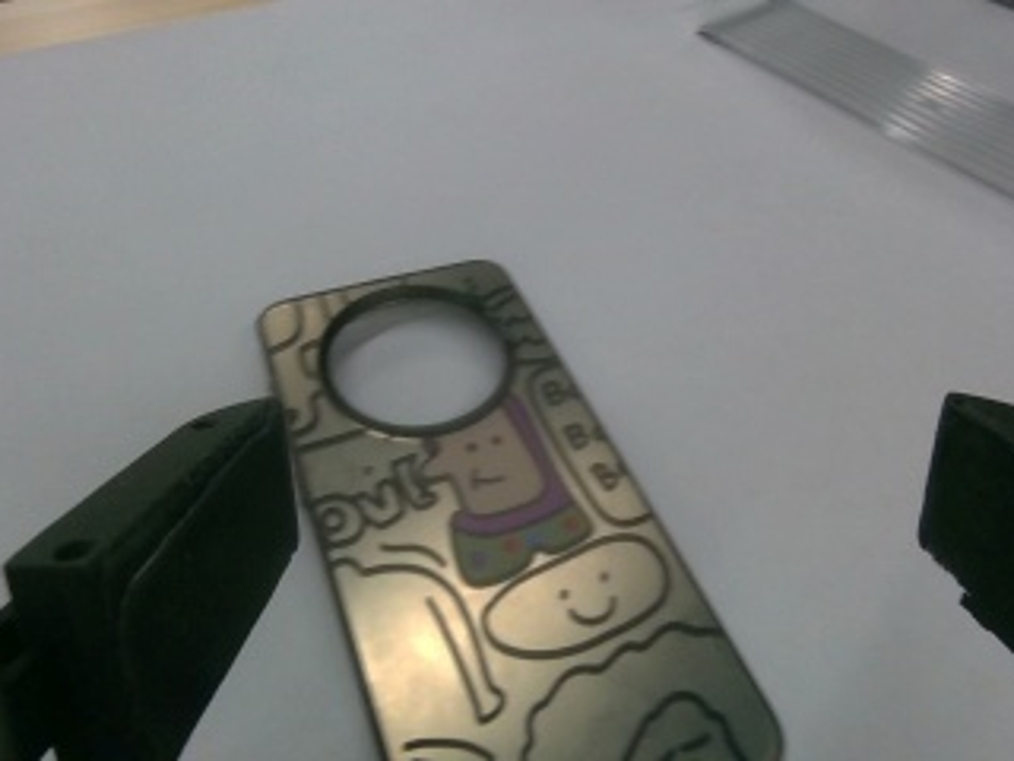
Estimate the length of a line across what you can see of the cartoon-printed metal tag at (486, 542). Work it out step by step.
True span ≈ 7.6 cm
Endpoints: (336, 592), (637, 494)
Span in pixels = sqrt((637 - 336)^2 + (592 - 494)^2) = 317 px
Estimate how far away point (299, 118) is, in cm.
28.5
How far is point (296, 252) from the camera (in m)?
0.24
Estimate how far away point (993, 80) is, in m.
0.39
